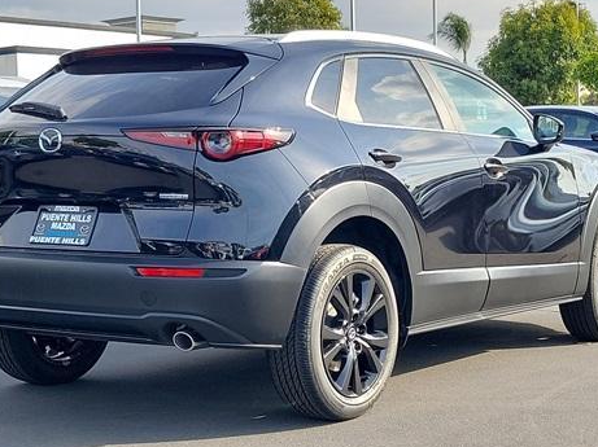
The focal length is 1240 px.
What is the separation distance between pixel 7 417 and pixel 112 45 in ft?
5.95

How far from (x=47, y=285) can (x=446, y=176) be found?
207cm

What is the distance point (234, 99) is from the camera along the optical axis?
5.31 metres

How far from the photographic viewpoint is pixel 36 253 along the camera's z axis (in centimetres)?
541

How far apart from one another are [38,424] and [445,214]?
7.22 feet

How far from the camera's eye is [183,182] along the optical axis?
16.8 ft

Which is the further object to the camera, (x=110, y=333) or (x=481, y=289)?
(x=481, y=289)

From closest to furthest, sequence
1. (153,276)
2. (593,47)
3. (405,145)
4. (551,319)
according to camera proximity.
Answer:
(153,276) → (405,145) → (551,319) → (593,47)

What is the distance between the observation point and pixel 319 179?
534 cm

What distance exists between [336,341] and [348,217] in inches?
21.9

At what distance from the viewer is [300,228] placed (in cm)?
521

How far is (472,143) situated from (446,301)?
2.96 ft

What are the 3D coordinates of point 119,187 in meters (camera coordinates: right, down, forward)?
(-0.76, -0.15, 5.24)

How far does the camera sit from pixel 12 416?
5826 mm

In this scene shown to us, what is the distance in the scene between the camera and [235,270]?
16.5 ft

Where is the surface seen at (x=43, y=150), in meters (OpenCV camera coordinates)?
(-1.13, -0.32, 5.46)

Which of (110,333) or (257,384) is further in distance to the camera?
(257,384)

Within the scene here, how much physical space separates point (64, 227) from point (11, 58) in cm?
3984

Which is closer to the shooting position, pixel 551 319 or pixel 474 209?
pixel 474 209

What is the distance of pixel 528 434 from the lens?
5.31m

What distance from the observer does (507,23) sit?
52.9 m

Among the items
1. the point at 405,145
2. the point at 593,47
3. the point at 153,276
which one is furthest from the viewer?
the point at 593,47

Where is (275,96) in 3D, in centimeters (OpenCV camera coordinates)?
(-10, -56, 544)
